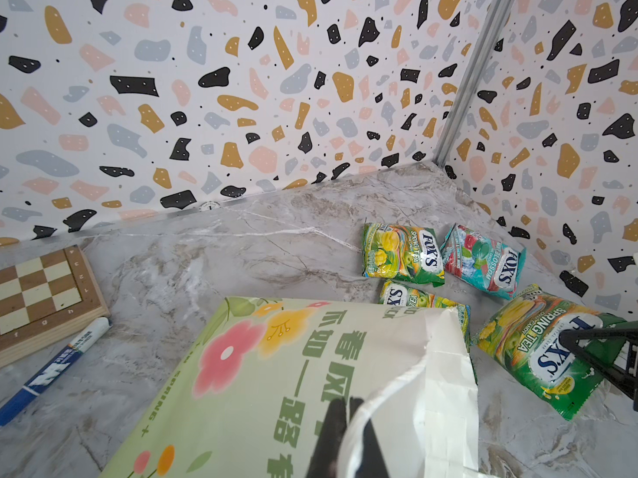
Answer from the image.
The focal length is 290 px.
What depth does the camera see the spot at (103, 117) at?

18.1 inches

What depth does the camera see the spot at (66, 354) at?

14.8 inches

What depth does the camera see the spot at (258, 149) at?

23.3 inches

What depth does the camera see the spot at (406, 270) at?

19.0 inches

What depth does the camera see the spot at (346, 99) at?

23.5 inches

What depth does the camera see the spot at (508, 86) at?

24.0 inches

